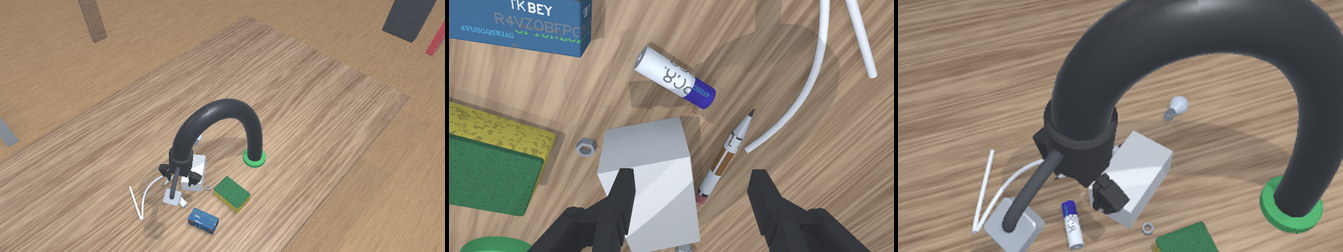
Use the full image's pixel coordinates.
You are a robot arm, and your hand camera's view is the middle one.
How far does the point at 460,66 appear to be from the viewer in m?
0.180

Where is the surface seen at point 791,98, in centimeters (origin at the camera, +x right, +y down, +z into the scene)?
(12.1, -2.8, 23.2)

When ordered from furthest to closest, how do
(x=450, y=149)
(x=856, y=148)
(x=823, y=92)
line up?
1. (x=856, y=148)
2. (x=823, y=92)
3. (x=450, y=149)

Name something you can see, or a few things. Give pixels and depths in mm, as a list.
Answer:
- box [654,182]: 192 mm
- nut [584,150]: 235 mm
- sponge [472,156]: 179 mm
- marker [723,160]: 252 mm
- battery [674,78]: 183 mm

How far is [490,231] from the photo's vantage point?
0.956 feet

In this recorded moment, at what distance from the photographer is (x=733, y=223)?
0.347 metres

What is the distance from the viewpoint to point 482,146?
17.6 cm

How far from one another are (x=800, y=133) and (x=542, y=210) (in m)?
0.309

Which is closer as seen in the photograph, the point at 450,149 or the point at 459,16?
the point at 459,16

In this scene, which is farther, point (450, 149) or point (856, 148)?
point (856, 148)

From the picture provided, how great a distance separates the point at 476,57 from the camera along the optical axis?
0.581 ft

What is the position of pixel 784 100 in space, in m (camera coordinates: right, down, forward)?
(0.114, -0.026, 0.232)

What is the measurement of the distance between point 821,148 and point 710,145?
0.459 feet

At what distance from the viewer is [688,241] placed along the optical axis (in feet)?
0.816

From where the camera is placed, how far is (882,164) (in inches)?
12.26

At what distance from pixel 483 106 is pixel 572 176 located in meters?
0.104

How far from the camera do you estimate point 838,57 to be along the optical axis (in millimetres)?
212

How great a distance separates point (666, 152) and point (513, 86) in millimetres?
136
